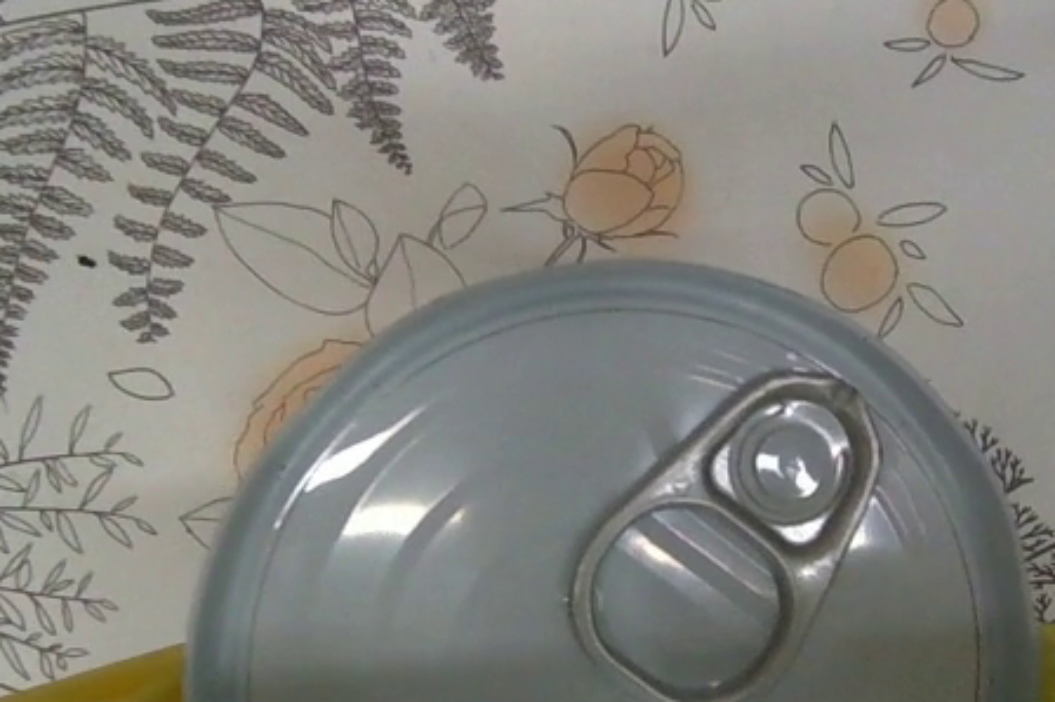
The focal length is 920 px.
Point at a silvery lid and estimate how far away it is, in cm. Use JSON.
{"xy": [620, 594], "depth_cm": 8.0}
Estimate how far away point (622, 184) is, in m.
0.14
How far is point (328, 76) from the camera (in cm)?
13.6
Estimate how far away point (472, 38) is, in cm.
13.7
